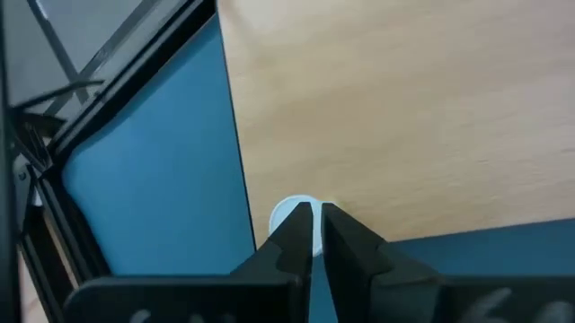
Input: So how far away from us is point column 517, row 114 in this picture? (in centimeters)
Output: It's roughly 15.5 centimeters from the lens.
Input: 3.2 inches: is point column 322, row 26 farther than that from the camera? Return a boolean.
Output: True
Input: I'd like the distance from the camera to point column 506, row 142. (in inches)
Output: 6.1 inches from the camera.
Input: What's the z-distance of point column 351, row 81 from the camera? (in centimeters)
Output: It's roughly 18.6 centimeters from the lens.
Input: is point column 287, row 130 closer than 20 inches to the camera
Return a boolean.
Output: True
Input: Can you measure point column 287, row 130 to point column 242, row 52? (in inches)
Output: Best guess: 2.7 inches.
